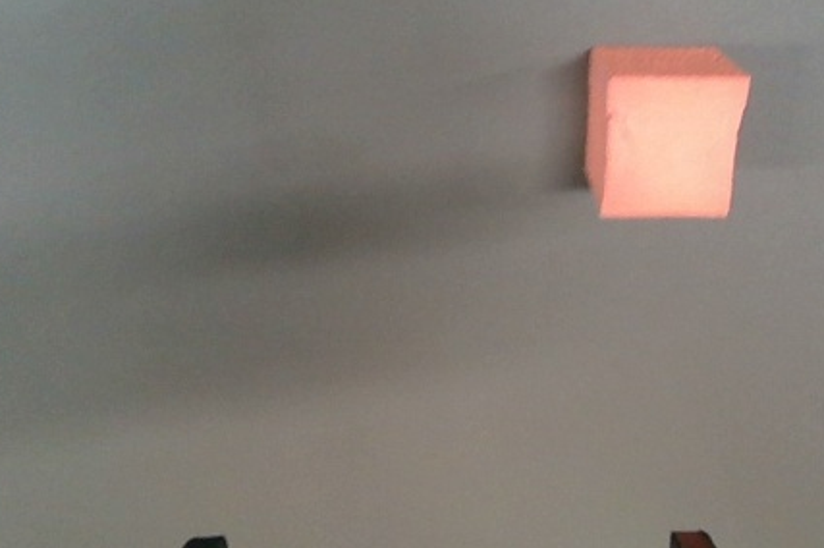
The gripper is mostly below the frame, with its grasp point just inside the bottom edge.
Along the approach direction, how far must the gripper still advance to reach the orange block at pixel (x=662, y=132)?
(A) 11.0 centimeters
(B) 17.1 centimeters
(B) 17.1 centimeters

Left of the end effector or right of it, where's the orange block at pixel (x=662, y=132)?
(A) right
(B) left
(A) right

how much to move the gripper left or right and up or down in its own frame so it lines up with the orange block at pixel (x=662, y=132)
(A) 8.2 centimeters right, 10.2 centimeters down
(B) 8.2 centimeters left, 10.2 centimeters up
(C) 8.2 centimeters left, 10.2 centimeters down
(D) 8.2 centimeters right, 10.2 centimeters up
(D) 8.2 centimeters right, 10.2 centimeters up

